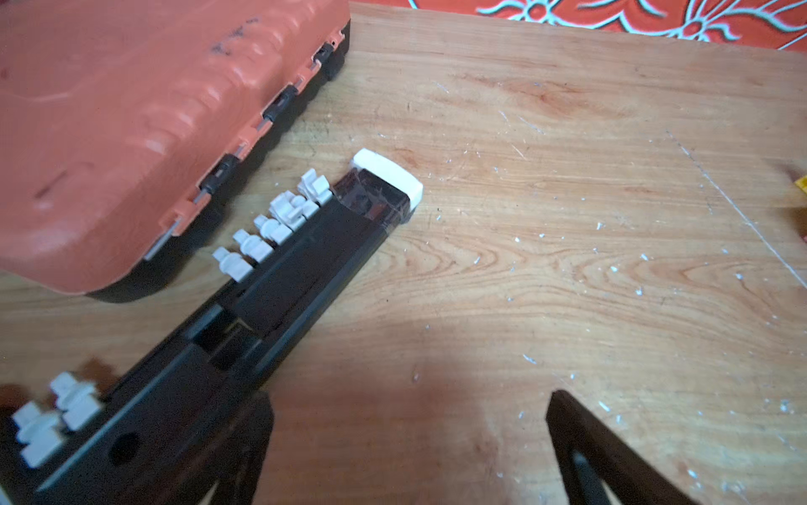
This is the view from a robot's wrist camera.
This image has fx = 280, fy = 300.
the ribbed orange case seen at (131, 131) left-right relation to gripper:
left
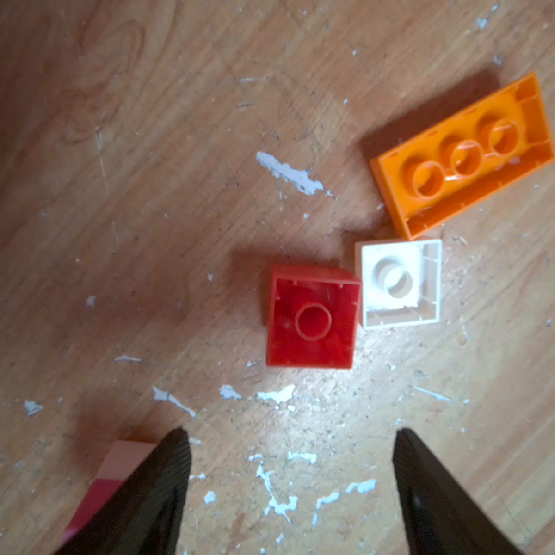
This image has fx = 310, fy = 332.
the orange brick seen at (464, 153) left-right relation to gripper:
right
